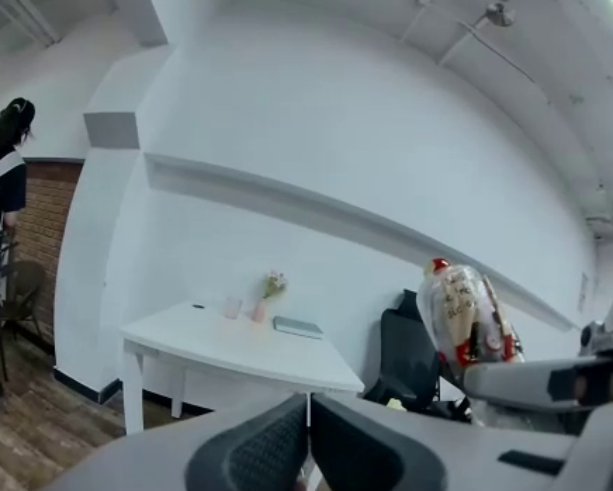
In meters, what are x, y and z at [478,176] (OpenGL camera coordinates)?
(1.232, 0.545, -1.299)

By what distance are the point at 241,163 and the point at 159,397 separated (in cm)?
147.3

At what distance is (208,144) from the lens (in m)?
1.046

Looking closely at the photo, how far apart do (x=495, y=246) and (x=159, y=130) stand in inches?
90.24

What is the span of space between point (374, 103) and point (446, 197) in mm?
733

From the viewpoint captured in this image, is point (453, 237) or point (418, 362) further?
point (453, 237)

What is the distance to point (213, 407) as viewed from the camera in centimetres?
99.5

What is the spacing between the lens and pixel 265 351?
68.1 cm

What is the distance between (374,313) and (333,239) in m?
0.514

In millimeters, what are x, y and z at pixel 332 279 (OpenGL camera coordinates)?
(151, -193, -1207)

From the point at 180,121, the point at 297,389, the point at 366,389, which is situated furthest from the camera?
the point at 366,389

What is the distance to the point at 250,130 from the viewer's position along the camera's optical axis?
1084 mm

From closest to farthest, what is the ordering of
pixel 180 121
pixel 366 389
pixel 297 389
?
1. pixel 297 389
2. pixel 180 121
3. pixel 366 389

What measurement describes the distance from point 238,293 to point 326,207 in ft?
2.323

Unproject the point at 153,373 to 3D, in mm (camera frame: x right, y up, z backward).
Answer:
(-940, -743, -965)

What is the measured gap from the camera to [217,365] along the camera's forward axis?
0.522m

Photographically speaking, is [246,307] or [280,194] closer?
[246,307]

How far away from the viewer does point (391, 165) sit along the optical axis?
3.862ft

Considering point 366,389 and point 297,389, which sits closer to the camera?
point 297,389

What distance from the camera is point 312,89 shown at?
116.4cm

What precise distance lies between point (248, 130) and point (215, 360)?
1105 millimetres

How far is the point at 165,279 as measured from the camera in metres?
1.081

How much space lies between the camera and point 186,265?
3.632ft
